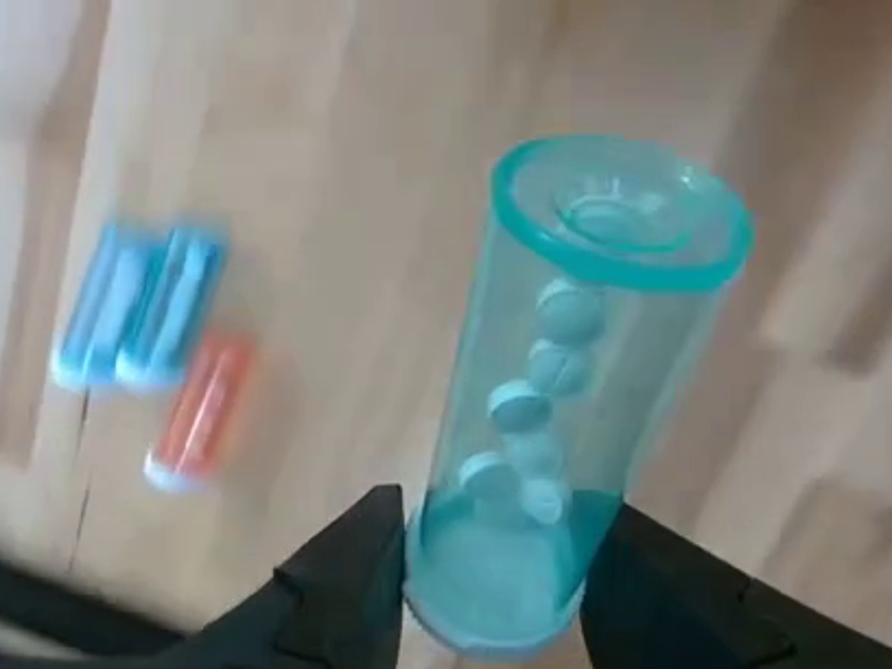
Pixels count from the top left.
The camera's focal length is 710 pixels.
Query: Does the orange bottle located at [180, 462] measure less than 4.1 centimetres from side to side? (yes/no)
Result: Yes.
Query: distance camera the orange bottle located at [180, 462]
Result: Approximately 32 centimetres.
